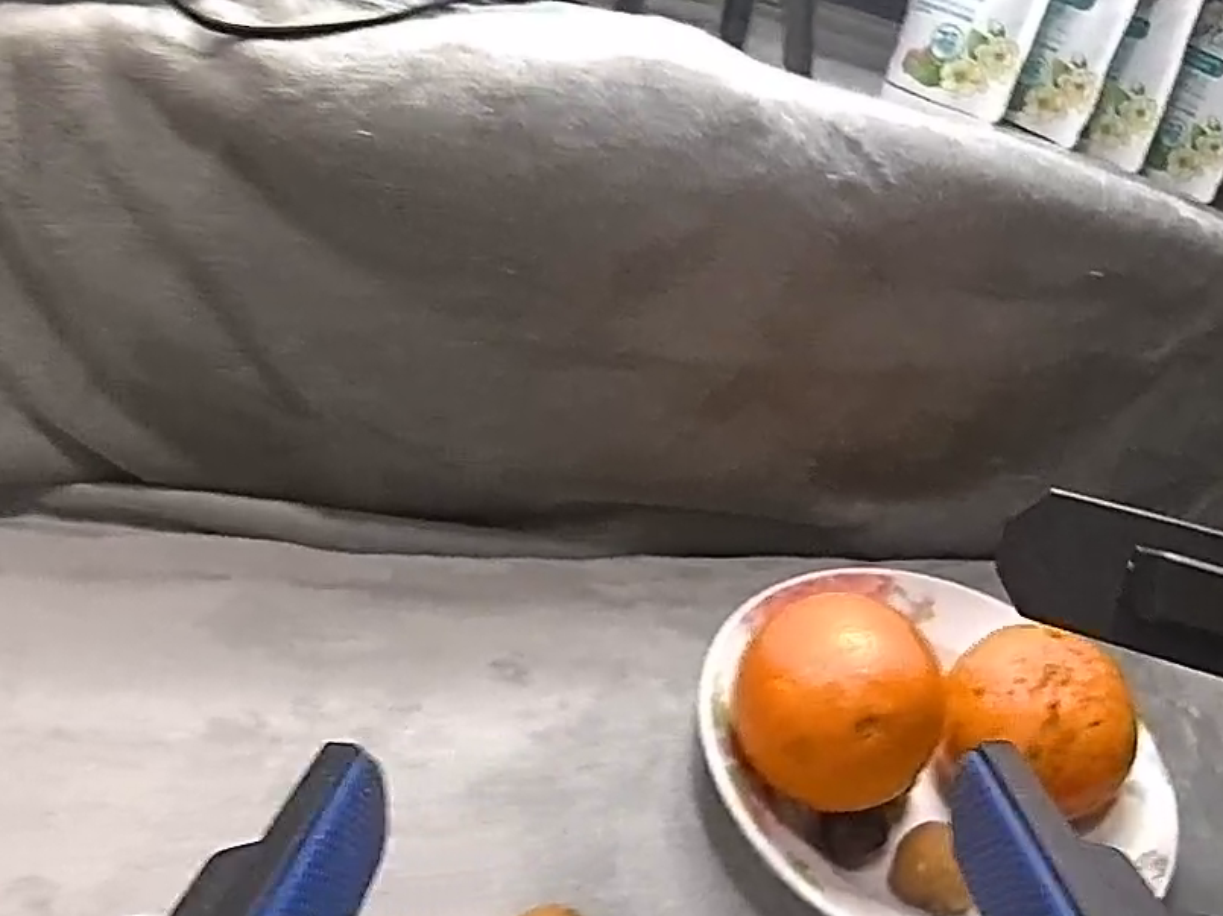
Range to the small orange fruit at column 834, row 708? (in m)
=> Approximately 0.244 m
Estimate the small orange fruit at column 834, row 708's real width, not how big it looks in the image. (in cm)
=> Approximately 6.1 cm
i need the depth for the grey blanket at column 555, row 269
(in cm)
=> Approximately 30.4 cm
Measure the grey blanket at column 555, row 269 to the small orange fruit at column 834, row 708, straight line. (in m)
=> Approximately 0.168 m
